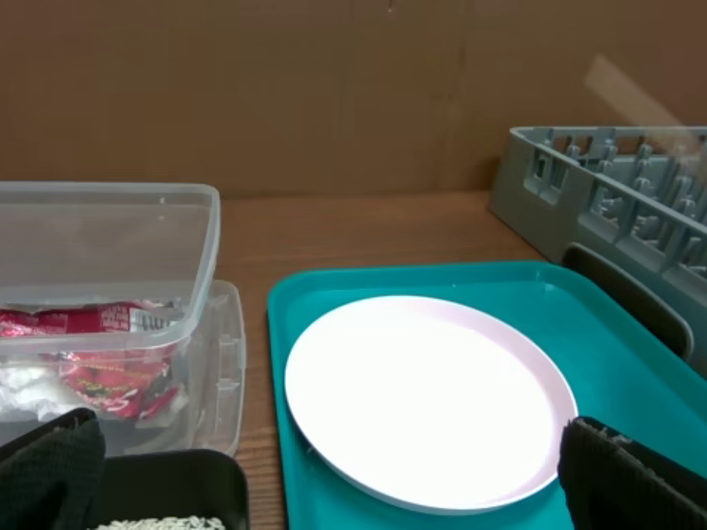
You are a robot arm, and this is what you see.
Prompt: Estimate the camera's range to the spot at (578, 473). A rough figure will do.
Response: ~9 cm

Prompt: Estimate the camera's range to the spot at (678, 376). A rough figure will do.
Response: ~36 cm

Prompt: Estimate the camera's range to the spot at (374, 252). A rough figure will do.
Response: ~51 cm

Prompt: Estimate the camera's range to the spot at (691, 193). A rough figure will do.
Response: ~54 cm

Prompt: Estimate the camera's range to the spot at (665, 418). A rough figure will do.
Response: ~33 cm

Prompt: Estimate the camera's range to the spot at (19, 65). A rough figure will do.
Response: ~48 cm

